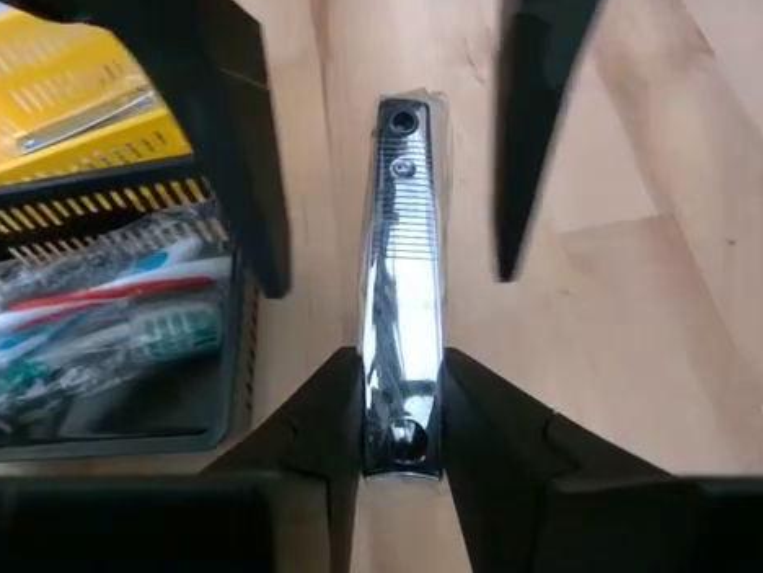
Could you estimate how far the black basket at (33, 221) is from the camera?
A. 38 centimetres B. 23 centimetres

B

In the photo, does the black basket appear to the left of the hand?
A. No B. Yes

B

